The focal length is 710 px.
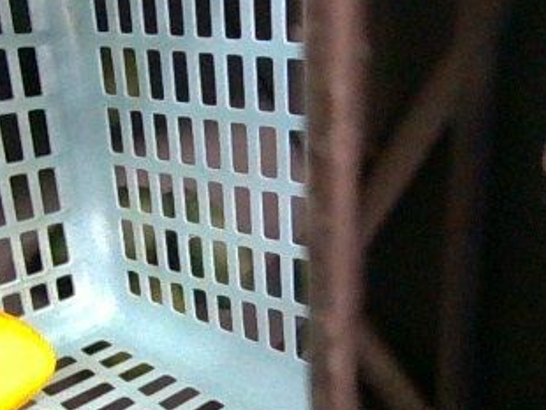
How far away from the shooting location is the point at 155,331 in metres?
0.342

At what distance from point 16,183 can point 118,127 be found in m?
0.050

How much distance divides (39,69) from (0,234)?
74mm

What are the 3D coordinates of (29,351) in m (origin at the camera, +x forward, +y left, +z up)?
(0.288, 0.095, -0.058)

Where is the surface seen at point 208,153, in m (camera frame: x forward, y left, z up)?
(0.298, 0.025, 0.020)

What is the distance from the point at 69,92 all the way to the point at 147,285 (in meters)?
0.093

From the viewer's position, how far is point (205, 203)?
1.011 feet

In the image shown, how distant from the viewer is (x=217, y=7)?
27.6 cm

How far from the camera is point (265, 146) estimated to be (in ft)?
0.917

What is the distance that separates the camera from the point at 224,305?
0.321 metres

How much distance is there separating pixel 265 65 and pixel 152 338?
14.6cm

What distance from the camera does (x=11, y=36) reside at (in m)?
0.316

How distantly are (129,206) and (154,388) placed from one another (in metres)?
0.085

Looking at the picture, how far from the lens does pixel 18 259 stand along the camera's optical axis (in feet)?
1.095

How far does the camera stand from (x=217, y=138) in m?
0.293

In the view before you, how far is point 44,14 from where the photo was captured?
12.70 inches

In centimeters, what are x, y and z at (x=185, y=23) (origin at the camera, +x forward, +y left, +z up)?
(28.7, 3.3, 7.0)
